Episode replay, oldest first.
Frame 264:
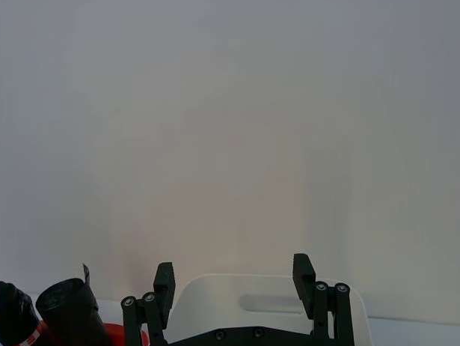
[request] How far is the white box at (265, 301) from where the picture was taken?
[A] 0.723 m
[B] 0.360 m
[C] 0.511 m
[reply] B
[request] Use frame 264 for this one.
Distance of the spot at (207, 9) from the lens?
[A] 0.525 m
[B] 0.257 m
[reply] B
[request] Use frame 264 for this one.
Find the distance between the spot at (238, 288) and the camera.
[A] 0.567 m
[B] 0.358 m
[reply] B
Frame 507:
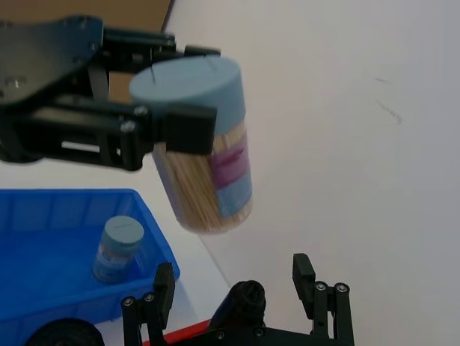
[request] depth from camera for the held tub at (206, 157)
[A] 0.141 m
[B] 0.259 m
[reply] A
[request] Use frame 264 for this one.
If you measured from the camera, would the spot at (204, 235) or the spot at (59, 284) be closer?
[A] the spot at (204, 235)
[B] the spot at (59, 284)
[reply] B
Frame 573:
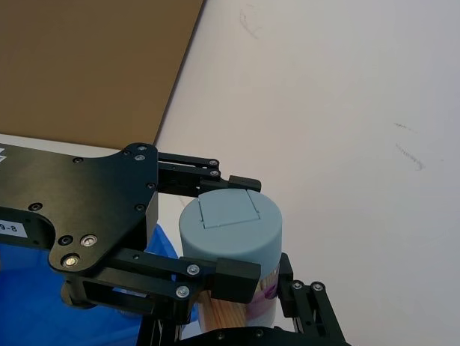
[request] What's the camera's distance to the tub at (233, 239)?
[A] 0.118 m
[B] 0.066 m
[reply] A
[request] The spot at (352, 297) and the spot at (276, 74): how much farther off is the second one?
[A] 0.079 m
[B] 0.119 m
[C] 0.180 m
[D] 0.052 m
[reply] B
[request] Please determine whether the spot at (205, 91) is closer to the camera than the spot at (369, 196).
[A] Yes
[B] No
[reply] B
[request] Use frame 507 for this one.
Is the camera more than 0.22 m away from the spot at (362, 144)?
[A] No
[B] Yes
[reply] B
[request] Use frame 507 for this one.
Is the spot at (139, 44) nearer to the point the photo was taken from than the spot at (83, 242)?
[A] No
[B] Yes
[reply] B
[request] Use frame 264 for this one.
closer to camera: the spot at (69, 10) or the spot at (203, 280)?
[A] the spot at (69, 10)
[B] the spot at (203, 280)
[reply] A
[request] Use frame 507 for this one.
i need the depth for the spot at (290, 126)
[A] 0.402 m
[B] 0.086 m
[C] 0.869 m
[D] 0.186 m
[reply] A
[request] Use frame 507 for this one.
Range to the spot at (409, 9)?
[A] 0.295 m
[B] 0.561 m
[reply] A
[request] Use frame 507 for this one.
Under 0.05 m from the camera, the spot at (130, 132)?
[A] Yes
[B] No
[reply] B
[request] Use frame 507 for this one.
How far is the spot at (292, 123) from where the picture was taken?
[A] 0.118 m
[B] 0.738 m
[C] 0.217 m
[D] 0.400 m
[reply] D
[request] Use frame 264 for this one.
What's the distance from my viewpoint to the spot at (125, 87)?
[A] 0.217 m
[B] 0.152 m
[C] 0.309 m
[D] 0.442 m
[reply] C
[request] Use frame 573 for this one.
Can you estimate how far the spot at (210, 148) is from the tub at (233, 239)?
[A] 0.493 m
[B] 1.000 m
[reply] A
